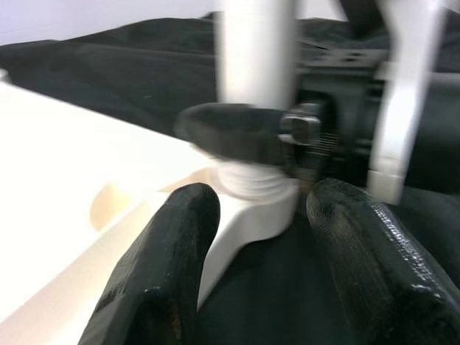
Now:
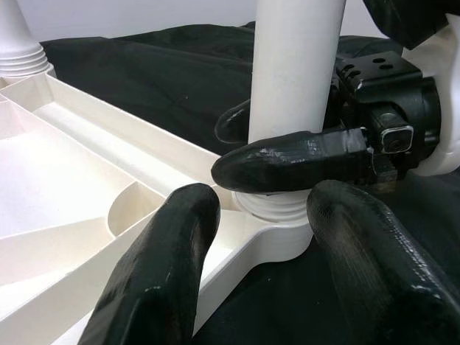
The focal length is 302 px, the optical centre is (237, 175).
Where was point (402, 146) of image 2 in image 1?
moved
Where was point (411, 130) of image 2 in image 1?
moved
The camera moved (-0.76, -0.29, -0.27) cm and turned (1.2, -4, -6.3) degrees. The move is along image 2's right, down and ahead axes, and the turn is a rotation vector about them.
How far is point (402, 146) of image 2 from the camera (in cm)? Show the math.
Same point in image 1: it moved, so can't triangulate
Depth ≈ 12.5 cm
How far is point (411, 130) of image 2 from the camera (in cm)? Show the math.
Same point in image 1: it moved, so can't triangulate
Depth ≈ 12.2 cm
